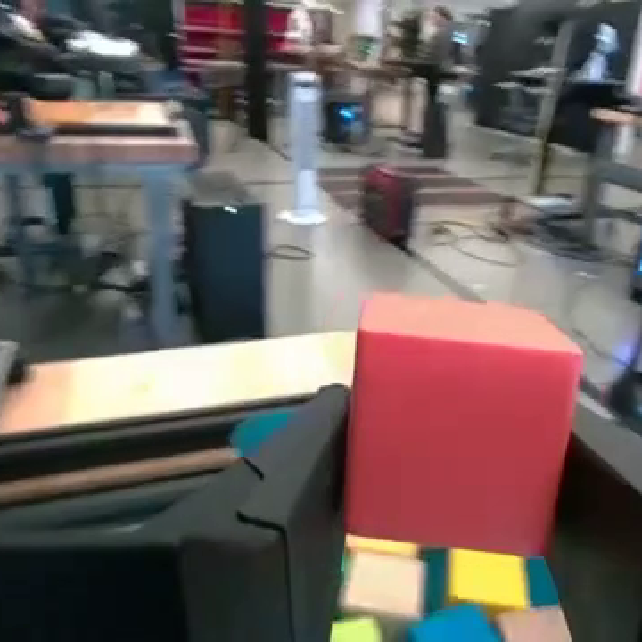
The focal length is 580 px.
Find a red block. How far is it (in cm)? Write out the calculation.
Pixel: (469, 366)
Edge pixels: (351, 412), (567, 435)
Size in the image = √((567 − 351)² + (435 − 412)²) = 217 px
True size ≈ 3.1 cm
Depth = focal length × true size / size in the image = 580 × 3.1 / 217 = 8.3 cm
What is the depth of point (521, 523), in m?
0.086
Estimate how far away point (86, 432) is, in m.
0.335
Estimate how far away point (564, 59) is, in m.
3.586
